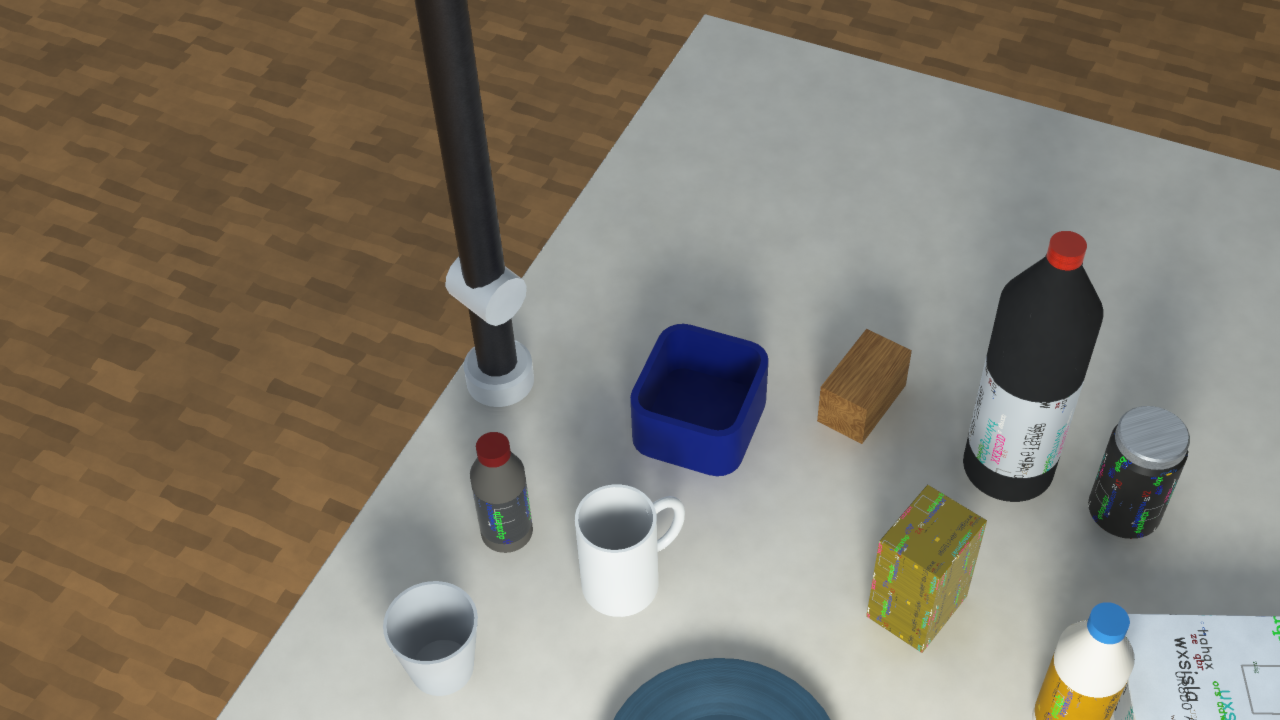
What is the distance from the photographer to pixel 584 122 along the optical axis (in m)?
2.858

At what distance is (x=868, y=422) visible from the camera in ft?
4.970

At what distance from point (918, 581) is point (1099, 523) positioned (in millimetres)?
246

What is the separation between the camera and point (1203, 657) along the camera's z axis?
1.309m

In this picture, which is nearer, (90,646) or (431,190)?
(90,646)

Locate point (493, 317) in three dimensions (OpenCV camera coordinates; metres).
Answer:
(-0.139, -0.040, 1.465)

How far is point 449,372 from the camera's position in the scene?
248.8 centimetres

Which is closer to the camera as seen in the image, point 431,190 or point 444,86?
point 444,86

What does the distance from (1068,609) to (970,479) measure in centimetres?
16.0

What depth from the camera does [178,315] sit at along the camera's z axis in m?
2.581

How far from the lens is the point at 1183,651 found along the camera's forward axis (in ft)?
4.307

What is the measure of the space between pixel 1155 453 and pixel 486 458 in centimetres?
58.8

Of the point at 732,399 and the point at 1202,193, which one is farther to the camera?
the point at 1202,193

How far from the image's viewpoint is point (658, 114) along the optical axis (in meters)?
1.848

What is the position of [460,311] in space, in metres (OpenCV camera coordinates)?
(-0.298, -0.081, 2.570)

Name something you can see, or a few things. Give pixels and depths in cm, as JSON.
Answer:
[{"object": "bottle", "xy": [500, 495], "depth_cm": 138.9}, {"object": "box", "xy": [925, 567], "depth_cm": 129.3}]

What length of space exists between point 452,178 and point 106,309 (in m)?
1.447

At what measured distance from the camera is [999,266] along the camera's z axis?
1678 mm
